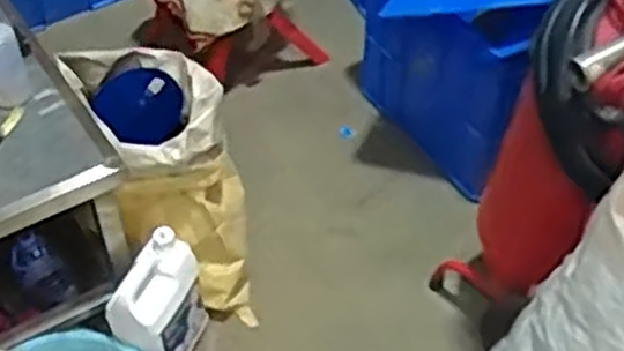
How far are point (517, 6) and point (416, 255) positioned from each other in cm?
53.1

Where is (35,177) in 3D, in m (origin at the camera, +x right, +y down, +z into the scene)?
(-0.462, 0.002, 1.425)

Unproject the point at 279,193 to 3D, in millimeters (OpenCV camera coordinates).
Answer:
(-75, 41, 1982)

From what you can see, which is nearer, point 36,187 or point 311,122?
point 36,187

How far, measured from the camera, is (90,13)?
2557 mm

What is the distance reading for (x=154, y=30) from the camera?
2202 mm

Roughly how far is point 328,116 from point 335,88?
0.123 meters

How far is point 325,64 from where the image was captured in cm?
232.2

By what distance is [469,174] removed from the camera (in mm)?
1960

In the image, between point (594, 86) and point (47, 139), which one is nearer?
point (594, 86)

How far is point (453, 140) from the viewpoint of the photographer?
194.4cm

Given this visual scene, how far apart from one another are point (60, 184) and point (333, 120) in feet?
2.991

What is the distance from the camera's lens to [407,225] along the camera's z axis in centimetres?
188.5

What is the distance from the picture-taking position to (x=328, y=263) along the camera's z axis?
6.023 feet

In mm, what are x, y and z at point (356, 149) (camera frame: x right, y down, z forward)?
(104, -61, 2096)

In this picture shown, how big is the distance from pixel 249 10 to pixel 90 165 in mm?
786

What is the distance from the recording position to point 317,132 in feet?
6.940

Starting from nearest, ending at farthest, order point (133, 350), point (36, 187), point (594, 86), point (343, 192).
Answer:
point (594, 86) < point (36, 187) < point (133, 350) < point (343, 192)

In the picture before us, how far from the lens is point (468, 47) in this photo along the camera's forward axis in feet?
5.866

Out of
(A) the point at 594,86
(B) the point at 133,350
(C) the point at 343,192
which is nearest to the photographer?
(A) the point at 594,86

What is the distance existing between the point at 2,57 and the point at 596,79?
952mm

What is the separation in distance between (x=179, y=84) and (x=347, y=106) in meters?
0.660

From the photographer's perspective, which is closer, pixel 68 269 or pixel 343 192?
pixel 68 269
